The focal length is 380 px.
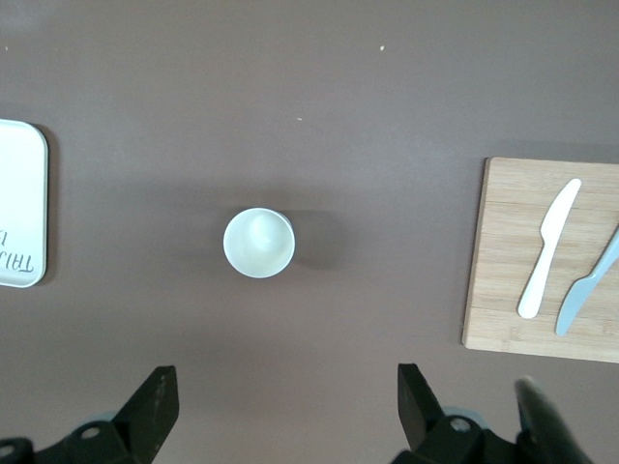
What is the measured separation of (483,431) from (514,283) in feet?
1.317

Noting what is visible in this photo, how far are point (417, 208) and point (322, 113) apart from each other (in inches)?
6.44

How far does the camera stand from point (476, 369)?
484 mm

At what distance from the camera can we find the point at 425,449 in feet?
0.299

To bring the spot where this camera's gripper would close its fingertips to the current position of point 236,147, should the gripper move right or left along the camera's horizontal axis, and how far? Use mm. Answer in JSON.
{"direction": "left", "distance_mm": 83}

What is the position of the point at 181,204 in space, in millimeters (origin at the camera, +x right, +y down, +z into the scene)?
(-169, -38, 483)

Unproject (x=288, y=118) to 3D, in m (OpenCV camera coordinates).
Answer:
(-0.028, -0.141, 0.457)

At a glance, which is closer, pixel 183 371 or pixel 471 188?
pixel 471 188

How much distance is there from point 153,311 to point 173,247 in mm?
95

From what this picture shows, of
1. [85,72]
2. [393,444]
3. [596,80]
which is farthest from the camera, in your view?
[393,444]

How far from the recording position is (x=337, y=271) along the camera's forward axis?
480mm

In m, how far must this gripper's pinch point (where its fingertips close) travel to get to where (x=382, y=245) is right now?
0.326

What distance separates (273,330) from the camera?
1.634ft

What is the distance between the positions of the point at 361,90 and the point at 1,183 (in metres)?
0.486

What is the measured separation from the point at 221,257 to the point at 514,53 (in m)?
0.429

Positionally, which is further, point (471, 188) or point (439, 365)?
point (439, 365)

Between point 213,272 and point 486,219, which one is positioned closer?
point 486,219

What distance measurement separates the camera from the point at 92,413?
0.538 meters

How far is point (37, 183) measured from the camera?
48.9cm

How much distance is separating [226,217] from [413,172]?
24.0cm

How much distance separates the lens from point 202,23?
0.448 meters

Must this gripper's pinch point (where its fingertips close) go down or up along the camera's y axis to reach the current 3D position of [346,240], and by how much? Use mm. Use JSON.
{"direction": "up", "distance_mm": 51}

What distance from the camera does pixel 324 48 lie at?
44.2 centimetres

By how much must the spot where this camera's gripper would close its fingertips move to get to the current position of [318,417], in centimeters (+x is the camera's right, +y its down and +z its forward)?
(2.0, 19.2, 34.7)

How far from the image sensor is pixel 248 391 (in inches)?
20.22

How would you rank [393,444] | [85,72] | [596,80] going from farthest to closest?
[393,444] > [85,72] > [596,80]

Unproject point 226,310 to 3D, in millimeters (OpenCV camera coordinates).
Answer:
(-113, 103, 499)
